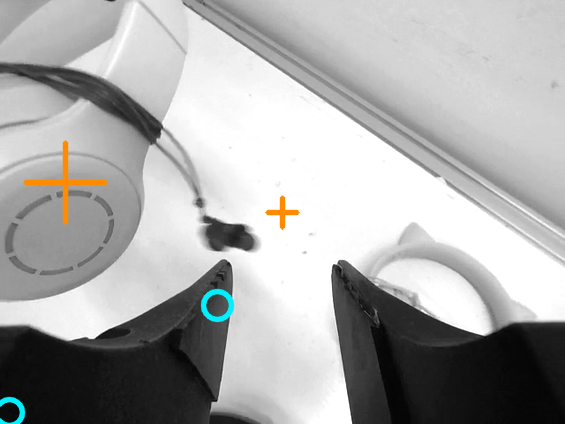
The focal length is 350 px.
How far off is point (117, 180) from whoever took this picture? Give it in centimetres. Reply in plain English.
Somewhere near 12.0 cm.
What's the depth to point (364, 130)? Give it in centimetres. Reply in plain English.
52.7 cm.
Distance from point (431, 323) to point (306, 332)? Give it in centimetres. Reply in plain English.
Roughly 33.7 cm.
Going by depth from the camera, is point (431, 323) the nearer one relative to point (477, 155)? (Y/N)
Y.
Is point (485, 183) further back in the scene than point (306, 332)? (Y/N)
Y.
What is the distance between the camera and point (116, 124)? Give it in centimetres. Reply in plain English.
Somewhere near 11.7 cm.
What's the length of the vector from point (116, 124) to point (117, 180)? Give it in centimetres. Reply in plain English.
1.9 cm or so.
